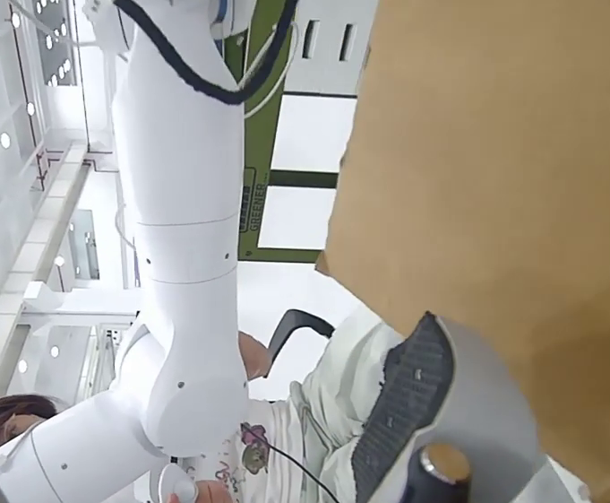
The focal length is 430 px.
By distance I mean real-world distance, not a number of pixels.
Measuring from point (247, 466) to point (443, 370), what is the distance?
685 millimetres

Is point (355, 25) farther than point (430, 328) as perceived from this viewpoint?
Yes

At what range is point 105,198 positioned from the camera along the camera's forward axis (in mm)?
6474

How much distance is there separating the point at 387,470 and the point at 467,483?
1.4 centimetres

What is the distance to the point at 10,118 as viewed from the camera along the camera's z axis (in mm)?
5991

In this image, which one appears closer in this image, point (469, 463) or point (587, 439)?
point (469, 463)

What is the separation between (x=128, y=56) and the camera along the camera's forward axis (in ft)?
0.761

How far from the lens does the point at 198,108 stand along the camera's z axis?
0.814 feet

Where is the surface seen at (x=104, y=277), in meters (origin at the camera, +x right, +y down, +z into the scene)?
(-3.152, 0.363, 6.279)

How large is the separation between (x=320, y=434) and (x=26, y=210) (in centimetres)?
695.6

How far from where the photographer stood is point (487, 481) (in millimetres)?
82

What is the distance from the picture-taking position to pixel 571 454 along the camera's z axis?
120mm

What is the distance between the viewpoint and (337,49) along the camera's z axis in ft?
5.062

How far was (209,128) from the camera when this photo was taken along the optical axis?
256 mm

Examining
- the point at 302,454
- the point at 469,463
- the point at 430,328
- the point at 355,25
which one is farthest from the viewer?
the point at 355,25

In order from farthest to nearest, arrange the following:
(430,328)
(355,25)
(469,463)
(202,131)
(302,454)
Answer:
1. (355,25)
2. (302,454)
3. (202,131)
4. (430,328)
5. (469,463)

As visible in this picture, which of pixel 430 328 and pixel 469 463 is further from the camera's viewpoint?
pixel 430 328

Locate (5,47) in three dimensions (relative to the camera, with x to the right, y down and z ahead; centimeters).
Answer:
(-437.4, -312.4, 584.6)

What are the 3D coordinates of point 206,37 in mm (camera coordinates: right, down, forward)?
(-51, -110, 229)

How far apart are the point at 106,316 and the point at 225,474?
5.740 metres

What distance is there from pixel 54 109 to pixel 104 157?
1.032 m

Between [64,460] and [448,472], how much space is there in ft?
1.124

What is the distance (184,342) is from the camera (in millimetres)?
314
